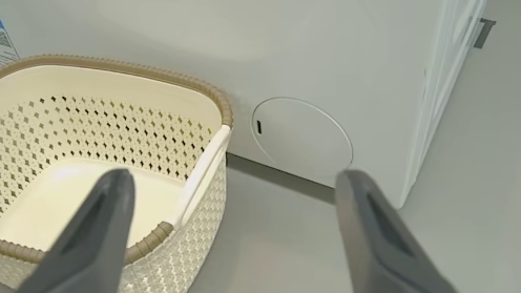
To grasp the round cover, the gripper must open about 11.0 cm.
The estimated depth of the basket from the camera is 42.4 cm.
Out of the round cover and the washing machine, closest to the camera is the washing machine.
